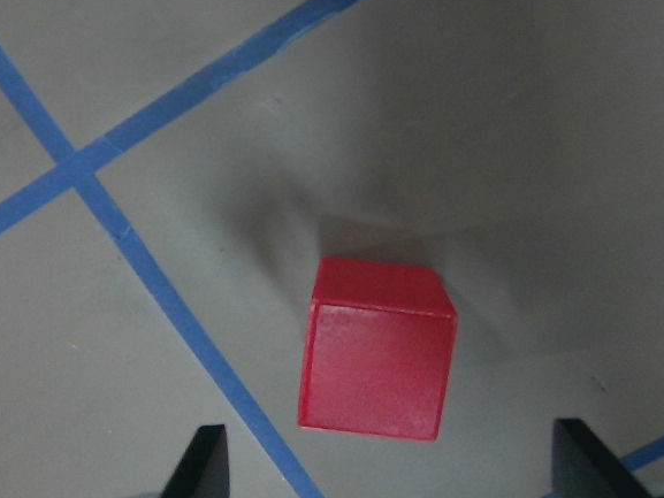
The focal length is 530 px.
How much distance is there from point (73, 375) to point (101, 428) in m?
0.027

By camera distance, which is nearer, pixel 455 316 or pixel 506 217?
pixel 455 316

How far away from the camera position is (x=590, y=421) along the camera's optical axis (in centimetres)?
23.3

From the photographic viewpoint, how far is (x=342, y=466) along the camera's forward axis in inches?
9.56

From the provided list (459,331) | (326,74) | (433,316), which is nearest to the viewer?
(433,316)

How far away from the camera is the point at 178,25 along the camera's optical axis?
19.5 cm

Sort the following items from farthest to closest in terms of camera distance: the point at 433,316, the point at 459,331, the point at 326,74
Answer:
the point at 459,331 > the point at 326,74 > the point at 433,316

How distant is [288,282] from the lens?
22.0 cm

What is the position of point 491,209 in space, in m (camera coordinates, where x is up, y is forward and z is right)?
(0.015, 0.210, 0.063)

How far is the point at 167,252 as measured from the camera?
21.7cm

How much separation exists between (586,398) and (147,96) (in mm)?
220

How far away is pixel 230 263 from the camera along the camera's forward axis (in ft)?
0.716

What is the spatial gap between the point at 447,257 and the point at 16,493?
0.731 feet

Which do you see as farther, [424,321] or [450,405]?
[450,405]

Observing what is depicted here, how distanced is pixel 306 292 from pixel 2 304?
0.126 metres

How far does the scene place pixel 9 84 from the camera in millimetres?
201

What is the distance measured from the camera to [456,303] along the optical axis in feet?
0.724

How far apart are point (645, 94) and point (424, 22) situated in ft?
0.289

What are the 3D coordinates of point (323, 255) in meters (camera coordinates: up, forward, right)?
(-0.003, 0.217, -0.003)

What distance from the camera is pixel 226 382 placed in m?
0.232

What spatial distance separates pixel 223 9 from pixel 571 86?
13.1 centimetres

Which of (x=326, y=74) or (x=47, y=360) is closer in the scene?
(x=326, y=74)

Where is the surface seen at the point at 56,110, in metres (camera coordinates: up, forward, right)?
(0.052, 0.203, -0.104)
